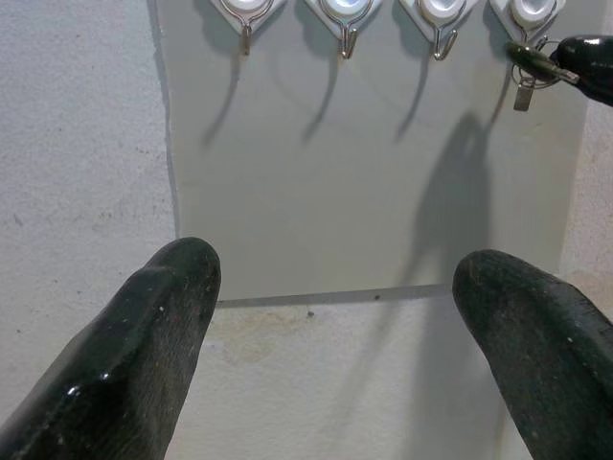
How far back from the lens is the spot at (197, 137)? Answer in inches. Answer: ~9.5 in.
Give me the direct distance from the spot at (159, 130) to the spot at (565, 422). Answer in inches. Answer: ~9.4 in.
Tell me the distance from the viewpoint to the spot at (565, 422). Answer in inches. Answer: ~2.5 in.
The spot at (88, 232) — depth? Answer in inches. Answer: ~9.8 in.
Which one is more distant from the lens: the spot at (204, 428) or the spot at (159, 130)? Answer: The spot at (204, 428).
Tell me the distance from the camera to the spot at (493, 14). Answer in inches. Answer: ~9.8 in.
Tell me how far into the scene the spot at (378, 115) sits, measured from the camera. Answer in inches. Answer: ~10.1 in.
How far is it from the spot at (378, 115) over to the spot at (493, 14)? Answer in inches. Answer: ~3.9 in.
